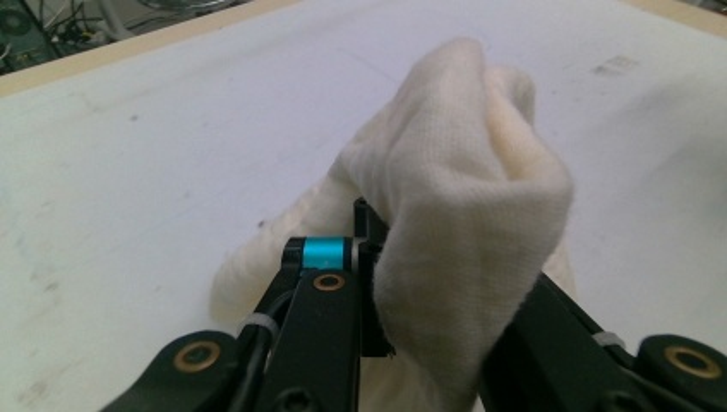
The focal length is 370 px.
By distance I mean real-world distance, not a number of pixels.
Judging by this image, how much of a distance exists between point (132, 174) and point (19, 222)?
67mm

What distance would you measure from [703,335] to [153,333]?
0.278 meters

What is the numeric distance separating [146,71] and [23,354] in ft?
0.816

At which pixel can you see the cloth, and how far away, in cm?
[455,206], 6.1 cm

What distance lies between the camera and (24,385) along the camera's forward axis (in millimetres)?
169

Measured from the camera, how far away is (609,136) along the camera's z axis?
285mm

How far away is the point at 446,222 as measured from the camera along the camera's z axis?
0.203 ft

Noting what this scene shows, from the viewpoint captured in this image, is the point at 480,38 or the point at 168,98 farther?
the point at 480,38

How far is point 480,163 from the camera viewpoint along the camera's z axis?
6.4 centimetres

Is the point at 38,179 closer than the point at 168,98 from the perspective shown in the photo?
Yes

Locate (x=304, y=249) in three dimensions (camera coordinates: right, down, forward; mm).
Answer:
(-14, 10, 90)

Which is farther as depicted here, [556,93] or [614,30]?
[614,30]

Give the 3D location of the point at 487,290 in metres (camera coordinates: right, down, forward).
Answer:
(0.021, 0.015, 0.064)

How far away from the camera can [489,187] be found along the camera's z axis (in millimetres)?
60

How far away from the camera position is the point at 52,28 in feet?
4.523

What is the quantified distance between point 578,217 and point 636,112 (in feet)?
0.467

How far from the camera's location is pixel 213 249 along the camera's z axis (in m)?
0.215

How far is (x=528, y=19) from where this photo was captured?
16.08 inches
